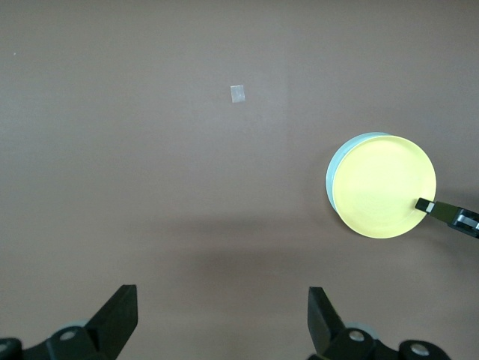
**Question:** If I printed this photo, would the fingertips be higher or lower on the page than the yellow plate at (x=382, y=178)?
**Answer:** lower

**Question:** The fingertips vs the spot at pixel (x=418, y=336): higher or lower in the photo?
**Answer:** higher

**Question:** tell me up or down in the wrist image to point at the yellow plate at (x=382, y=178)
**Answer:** up

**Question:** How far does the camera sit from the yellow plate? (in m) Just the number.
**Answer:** 0.522

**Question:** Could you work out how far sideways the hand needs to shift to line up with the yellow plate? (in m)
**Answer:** right: 0.263

